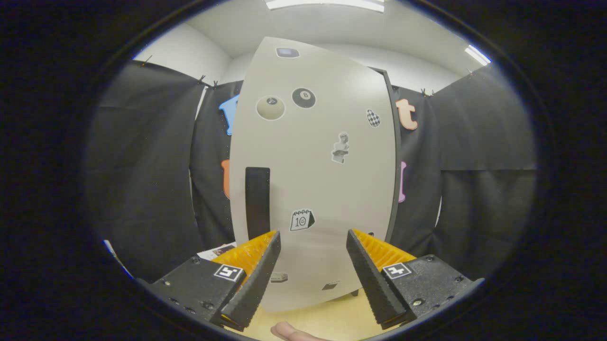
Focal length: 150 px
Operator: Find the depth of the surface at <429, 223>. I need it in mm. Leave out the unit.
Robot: 781
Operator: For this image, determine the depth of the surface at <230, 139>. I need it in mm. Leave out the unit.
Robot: 875
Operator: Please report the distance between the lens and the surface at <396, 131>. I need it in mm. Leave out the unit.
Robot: 339
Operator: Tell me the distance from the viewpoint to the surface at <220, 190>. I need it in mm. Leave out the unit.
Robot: 852
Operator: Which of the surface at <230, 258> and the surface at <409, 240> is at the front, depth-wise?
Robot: surface at <230, 258>
